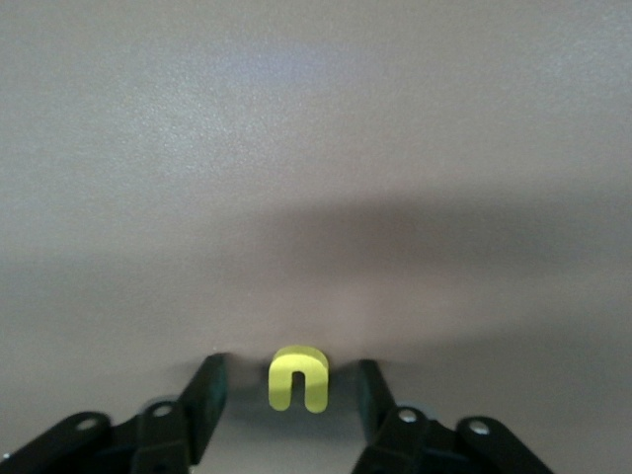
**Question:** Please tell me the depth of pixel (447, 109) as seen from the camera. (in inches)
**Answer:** 5.3in

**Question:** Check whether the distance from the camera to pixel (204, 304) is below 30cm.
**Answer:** yes

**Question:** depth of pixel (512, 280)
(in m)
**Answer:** 0.143m

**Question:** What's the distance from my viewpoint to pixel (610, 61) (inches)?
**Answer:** 5.1in

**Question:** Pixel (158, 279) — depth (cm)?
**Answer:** 15.3cm

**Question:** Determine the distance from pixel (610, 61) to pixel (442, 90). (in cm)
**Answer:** 5.6cm

